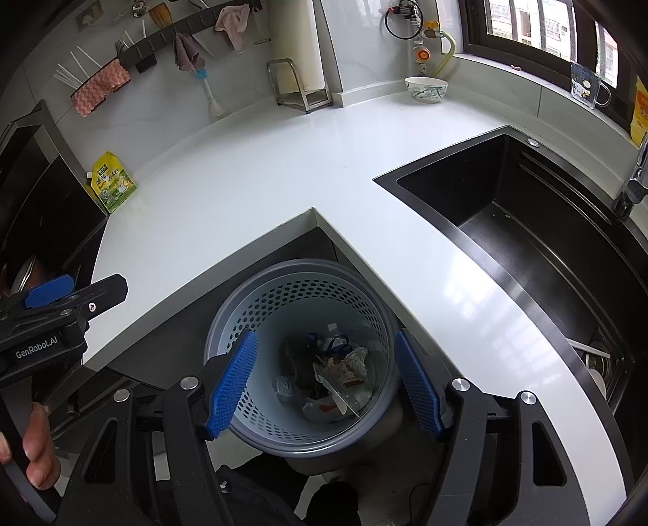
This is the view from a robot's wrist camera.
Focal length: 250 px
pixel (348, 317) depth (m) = 0.440
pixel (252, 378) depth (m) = 0.393
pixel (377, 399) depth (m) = 0.241
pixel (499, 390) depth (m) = 0.156
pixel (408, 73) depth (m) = 0.538
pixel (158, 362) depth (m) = 0.388
